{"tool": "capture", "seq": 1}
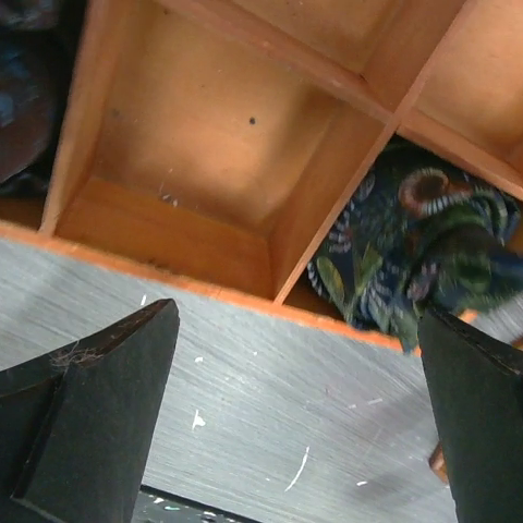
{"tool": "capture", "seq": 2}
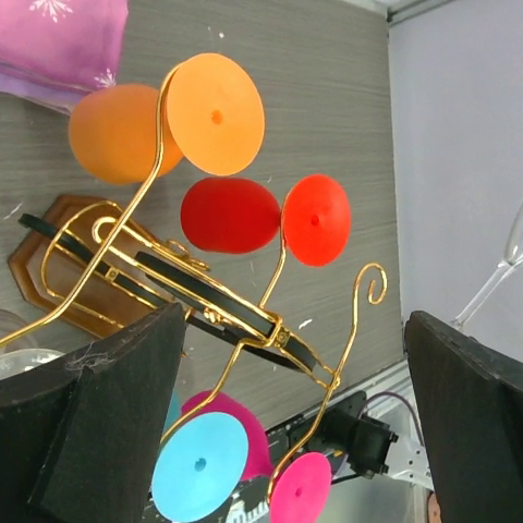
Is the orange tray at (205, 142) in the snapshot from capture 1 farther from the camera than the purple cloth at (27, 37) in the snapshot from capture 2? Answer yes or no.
no

